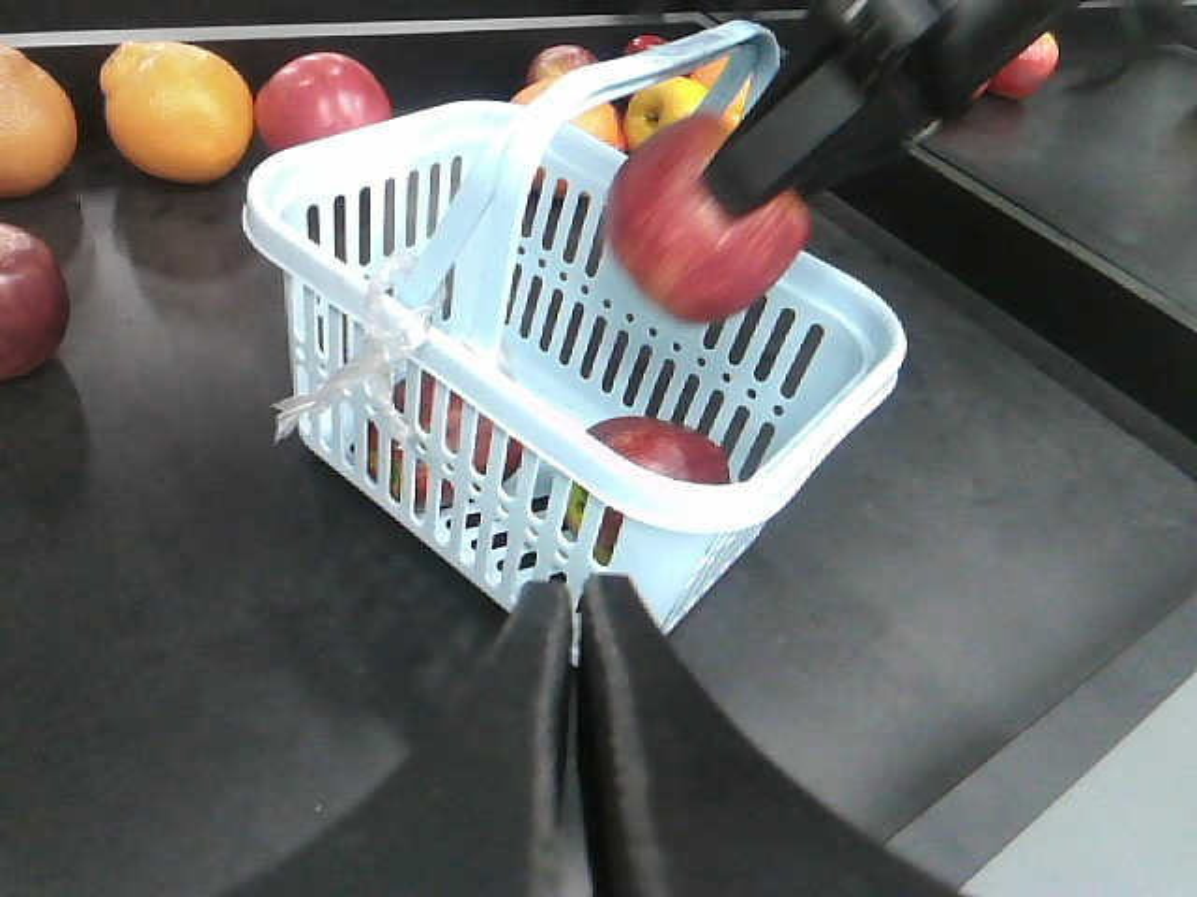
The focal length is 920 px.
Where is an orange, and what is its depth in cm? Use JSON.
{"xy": [176, 101], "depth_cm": 60.8}
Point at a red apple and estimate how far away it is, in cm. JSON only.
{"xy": [704, 260], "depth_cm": 34.5}
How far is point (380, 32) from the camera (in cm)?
77.3
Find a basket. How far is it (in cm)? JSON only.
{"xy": [462, 438], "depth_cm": 38.4}
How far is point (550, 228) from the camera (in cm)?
65.3
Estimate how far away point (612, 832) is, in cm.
7.2
